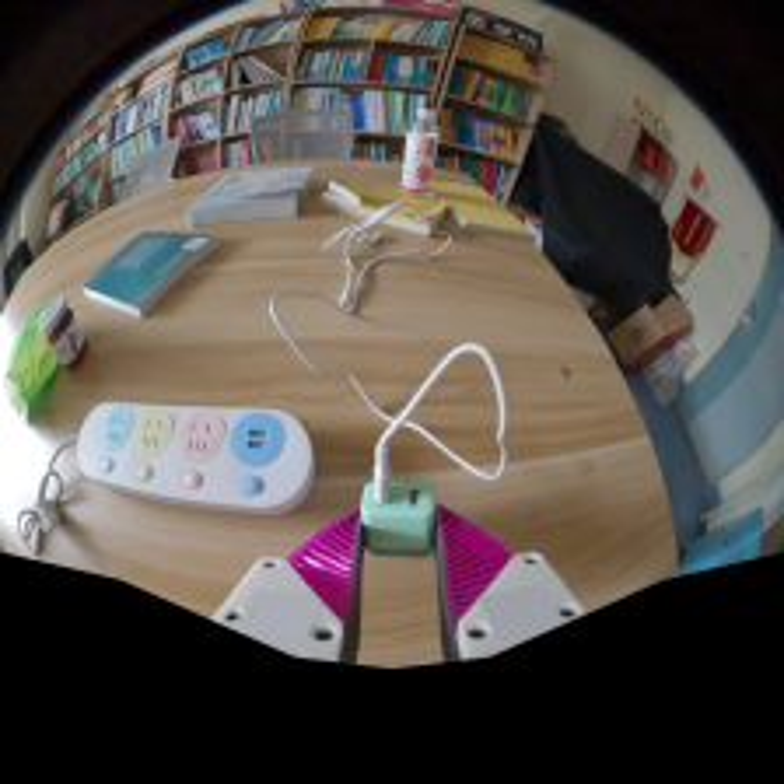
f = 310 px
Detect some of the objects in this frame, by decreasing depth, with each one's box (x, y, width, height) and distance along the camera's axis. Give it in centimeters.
wooden bookshelf: [290, 7, 168, 154]; 136.4 cm
yellow book: [434, 182, 102, 60]; 53.5 cm
yellow book: [322, 178, 126, 56]; 45.0 cm
white bottle: [402, 108, 36, 84]; 42.7 cm
gray book: [186, 168, 126, 60]; 42.2 cm
white power strip: [77, 402, 238, 112]; 18.0 cm

